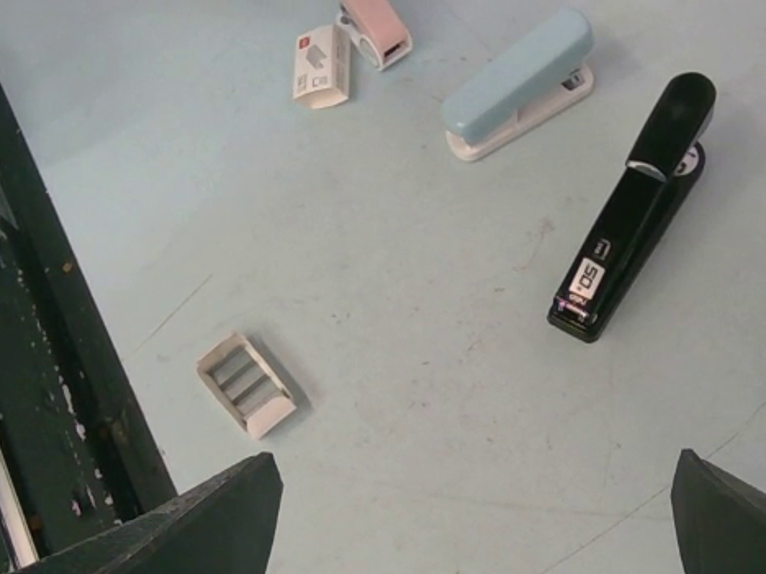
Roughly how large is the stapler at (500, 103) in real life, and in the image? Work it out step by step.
Physical size: about 10.5 cm
Opposite edges: (449, 140), (594, 38)
Size in the image = sqrt((594 - 449)^2 + (140 - 38)^2) = 177 px
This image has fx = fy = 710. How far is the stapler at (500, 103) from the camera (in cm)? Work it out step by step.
Distance from the camera = focal length * physical size / size in the image = 710 * 10.5 / 177 = 42.1 cm
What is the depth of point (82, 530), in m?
0.393
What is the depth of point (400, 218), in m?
0.446
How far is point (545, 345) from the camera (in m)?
0.411
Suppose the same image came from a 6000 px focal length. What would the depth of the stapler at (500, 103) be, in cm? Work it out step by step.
Distance from the camera = focal length * physical size / size in the image = 6000 * 10.5 / 177 = 355.9 cm
